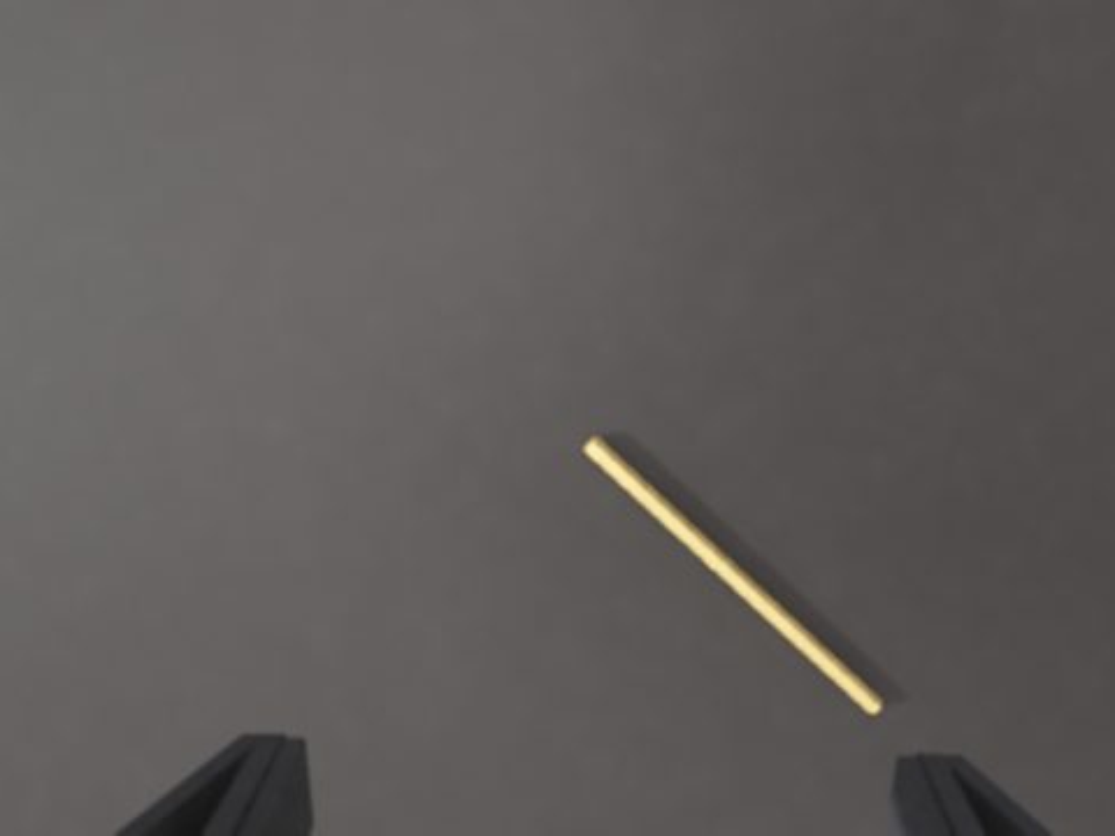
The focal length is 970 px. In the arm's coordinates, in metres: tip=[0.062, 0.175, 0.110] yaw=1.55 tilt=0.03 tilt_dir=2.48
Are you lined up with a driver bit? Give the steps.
Driver bit: at (730, 572)
Going straight down, the gripper lands at: (597, 399)
Offset right in the image: about 0.027 m
Offset up in the image: about -0.033 m
Image right, in the arm's axes = (cos(yaw), sin(yaw)) = (cos(1.55), sin(1.55)) = (0.021, 1.000)
Image up, in the arm's axes = (-sin(yaw), cos(yaw)) = (-1.000, 0.021)
Move = offset right * image right + offset up * image up = 0.027 * (0.021, 1.000) + (-0.033) * (-1.000, 0.021) = (0.034, 0.026) m
New position = tip + move = (0.062, 0.175) + (0.034, 0.026) = (0.096, 0.201) m
Length of the move = sqrt(0.034^2 + 0.026^2) = 0.043 m
Lined up (within 0.02 m)? 0.043 >= 0.02, so no
